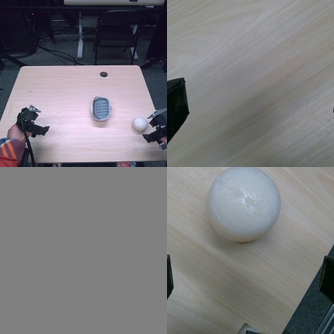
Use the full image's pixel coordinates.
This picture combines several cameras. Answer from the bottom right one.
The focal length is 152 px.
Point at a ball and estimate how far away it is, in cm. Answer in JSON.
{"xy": [244, 202], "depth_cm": 12.2}
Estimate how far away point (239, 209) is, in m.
0.12
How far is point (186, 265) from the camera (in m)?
0.15
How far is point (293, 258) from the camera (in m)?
0.17
